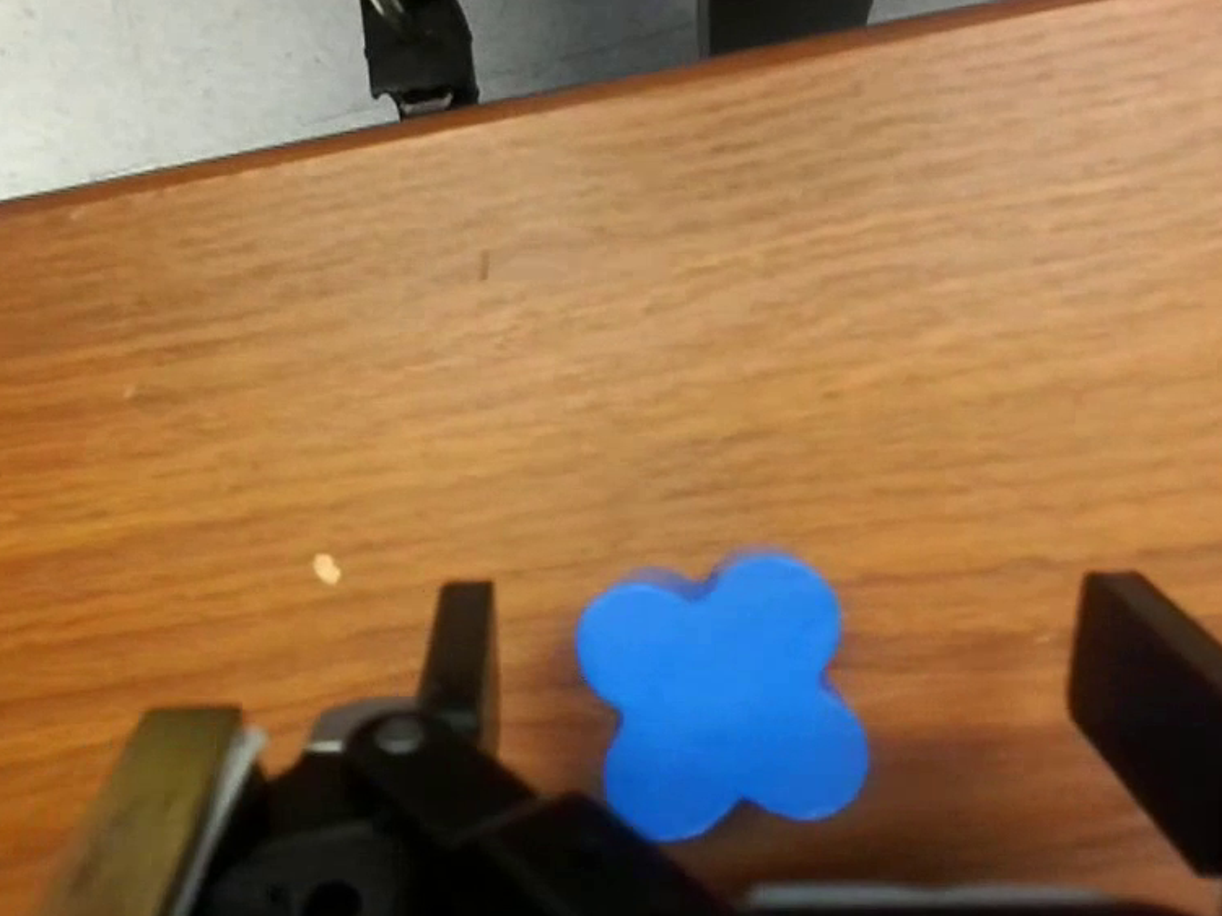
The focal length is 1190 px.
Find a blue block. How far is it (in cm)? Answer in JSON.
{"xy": [726, 697], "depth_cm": 16.8}
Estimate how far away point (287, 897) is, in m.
0.11
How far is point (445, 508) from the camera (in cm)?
21.2
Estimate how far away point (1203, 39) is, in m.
0.20
